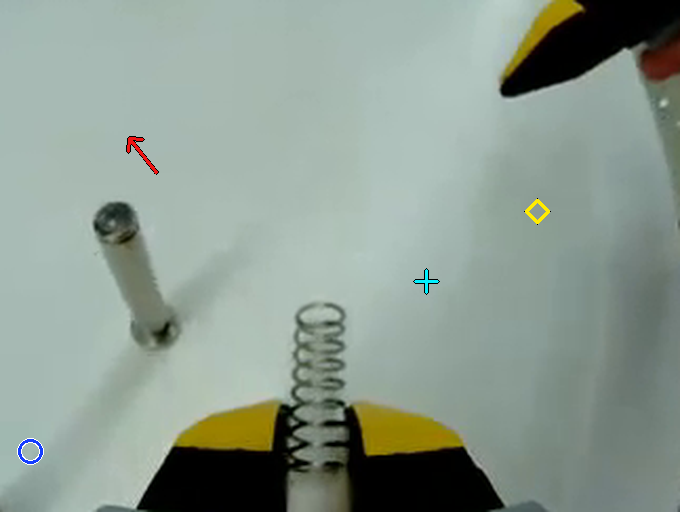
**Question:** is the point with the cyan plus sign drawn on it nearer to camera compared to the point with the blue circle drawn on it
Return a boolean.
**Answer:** false

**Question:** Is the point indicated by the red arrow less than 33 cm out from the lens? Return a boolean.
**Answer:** true

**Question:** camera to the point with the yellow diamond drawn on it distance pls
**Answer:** 20.8 cm

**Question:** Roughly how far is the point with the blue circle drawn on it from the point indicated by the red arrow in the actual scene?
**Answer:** 15.5 cm

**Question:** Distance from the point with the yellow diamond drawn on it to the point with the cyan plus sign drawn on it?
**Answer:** 7.9 cm

